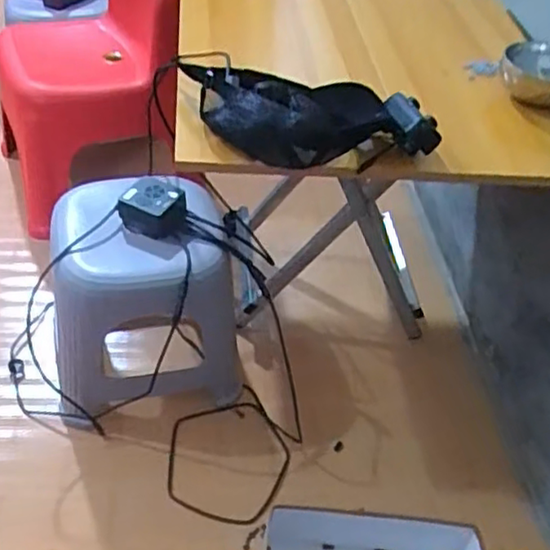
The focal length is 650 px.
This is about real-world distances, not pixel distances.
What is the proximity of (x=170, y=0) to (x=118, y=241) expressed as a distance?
2.521 ft

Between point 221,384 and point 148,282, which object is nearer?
point 148,282

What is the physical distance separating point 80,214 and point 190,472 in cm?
45.0

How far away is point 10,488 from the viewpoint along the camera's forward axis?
3.216ft

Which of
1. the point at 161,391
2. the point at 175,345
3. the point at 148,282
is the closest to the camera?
the point at 148,282

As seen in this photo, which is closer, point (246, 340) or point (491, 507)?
point (491, 507)

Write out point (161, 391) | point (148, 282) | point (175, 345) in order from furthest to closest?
1. point (175, 345)
2. point (161, 391)
3. point (148, 282)

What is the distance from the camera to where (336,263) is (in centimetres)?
143.6

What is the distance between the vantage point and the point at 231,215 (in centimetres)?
142.2

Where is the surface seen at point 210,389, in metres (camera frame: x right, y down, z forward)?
(-0.112, 0.197, 1.101)

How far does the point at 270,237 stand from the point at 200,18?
1.578 feet

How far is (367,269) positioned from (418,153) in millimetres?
616

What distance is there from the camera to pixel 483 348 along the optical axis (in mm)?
1258

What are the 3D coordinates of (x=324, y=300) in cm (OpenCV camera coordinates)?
(10.1, 5.4, 135.6)

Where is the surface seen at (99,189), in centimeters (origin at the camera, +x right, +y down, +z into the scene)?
(-29.2, -14.2, 106.6)

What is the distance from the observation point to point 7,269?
135.5 cm

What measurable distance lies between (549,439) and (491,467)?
3.92 inches

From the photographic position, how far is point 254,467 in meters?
1.046

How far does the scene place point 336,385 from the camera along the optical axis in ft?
3.882

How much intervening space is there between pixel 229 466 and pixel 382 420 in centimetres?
28.1

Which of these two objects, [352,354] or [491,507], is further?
[352,354]

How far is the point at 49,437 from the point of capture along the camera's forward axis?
3.474ft

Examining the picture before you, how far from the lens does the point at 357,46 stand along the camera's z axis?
4.354 feet
